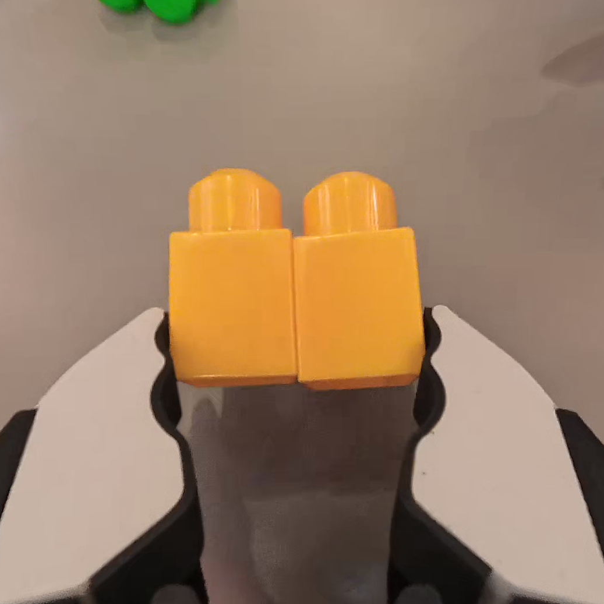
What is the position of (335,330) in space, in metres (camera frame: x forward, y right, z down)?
(0.115, 0.009, 0.008)

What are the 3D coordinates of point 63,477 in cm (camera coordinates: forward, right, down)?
(7.3, -3.8, 2.9)

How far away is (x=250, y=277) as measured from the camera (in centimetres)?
11.9

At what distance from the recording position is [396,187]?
0.195 meters

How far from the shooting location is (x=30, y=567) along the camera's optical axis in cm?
6.0

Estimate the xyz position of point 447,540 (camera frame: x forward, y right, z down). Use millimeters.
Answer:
(63, 21, 34)

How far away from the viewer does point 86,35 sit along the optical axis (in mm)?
255

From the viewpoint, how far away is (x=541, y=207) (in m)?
0.184

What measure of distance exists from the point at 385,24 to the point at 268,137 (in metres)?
0.081

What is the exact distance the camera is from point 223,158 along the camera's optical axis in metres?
0.212

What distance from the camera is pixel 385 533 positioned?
142mm

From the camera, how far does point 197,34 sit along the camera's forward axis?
0.245 metres

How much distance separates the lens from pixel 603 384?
15.4 cm
